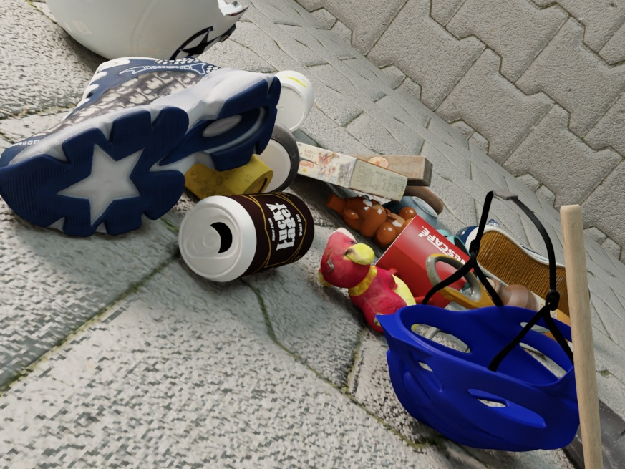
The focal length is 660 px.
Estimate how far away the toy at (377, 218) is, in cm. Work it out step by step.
Edge pixels: (331, 194), (396, 238)
Physical span ≈ 10.6 cm
Span in the image = √((396 − 331)² + (238 − 194)²) = 78 px
Depth = focal length × physical span ÷ span in the image = 660 × 10.6 ÷ 78 = 89.7 cm
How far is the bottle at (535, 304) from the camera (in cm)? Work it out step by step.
Edge pixels: (488, 278), (569, 324)
Physical span ≈ 13.8 cm
Span in the image = √((569 − 488)² + (324 − 278)²) = 93 px
Depth = focal length × physical span ÷ span in the image = 660 × 13.8 ÷ 93 = 97.9 cm
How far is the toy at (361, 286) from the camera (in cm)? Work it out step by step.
Edge pixels: (332, 232), (415, 305)
Physical span ≈ 11.5 cm
Span in the image = √((415 − 332)² + (305 − 232)²) = 111 px
Depth = focal length × physical span ÷ span in the image = 660 × 11.5 ÷ 111 = 68.4 cm
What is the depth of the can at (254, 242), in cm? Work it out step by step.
Edge pixels: (178, 241), (314, 233)
Physical span ≈ 12.2 cm
Span in the image = √((314 − 178)² + (241 − 233)²) = 136 px
Depth = focal length × physical span ÷ span in the image = 660 × 12.2 ÷ 136 = 59.2 cm
